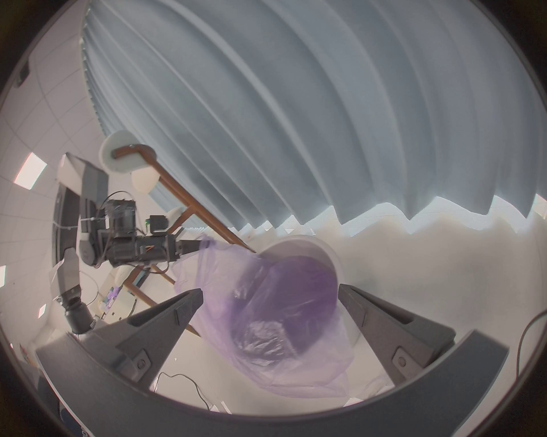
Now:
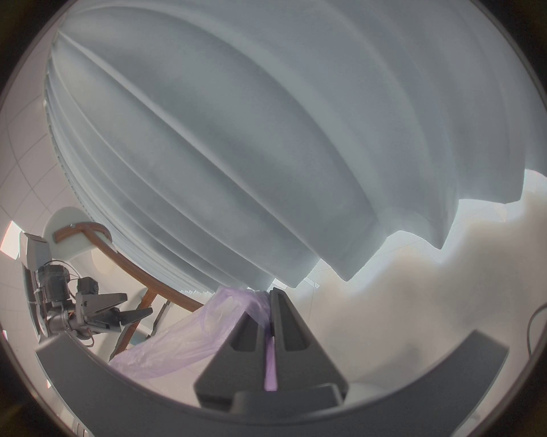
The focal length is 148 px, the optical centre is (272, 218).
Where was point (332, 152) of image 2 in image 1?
[354, 136]
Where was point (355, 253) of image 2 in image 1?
[352, 204]
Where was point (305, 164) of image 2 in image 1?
[337, 138]
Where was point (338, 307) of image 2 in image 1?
[332, 242]
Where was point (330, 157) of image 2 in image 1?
[352, 138]
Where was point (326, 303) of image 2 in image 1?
[324, 239]
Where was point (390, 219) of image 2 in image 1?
[382, 191]
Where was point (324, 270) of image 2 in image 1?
[329, 214]
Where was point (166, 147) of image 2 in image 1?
[242, 100]
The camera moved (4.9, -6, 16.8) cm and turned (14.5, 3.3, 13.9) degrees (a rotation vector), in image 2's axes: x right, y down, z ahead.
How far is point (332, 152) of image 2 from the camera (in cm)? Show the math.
Same point in image 1: (354, 136)
Lens distortion: too large to triangulate
Depth ~ 21.1 cm
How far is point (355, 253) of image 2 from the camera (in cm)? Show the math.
Same point in image 1: (352, 204)
Lens distortion: too large to triangulate
Depth ~ 28.3 cm
